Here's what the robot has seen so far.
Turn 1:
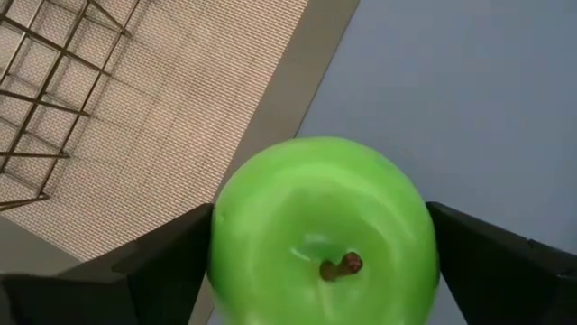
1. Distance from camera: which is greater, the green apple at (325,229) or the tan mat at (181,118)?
The tan mat.
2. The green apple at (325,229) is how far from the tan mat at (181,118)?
Roughly 108 mm.
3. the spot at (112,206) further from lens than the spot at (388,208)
Yes.
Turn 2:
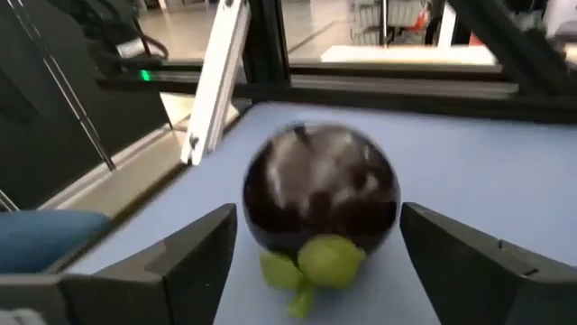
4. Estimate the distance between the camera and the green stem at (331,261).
Roughly 90 mm.
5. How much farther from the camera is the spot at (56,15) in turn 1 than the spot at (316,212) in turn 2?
61 mm.
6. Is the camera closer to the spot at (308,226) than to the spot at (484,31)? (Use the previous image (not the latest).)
Yes.
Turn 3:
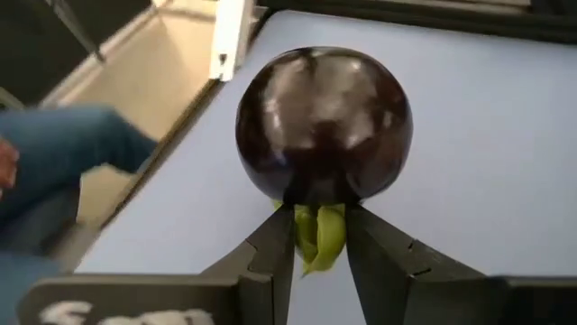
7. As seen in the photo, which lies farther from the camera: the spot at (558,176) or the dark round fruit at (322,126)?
The spot at (558,176).
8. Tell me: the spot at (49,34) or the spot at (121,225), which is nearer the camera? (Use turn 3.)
The spot at (121,225).
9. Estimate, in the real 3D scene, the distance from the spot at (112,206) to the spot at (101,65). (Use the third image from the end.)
Roughly 75 mm.
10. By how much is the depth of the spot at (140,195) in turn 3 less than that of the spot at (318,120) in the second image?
43 mm.
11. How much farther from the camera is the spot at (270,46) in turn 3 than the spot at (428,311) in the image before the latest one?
145 mm.
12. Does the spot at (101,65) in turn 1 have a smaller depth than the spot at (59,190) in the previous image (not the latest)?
Yes.
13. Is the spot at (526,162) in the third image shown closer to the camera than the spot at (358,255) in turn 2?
No.
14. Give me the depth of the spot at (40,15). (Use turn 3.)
Roughly 1274 mm.
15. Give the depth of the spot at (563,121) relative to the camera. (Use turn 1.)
Roughly 144 mm.
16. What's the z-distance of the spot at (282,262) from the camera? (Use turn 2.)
Roughly 102 mm.
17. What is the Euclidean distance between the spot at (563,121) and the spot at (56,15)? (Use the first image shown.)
Roughly 269 mm.
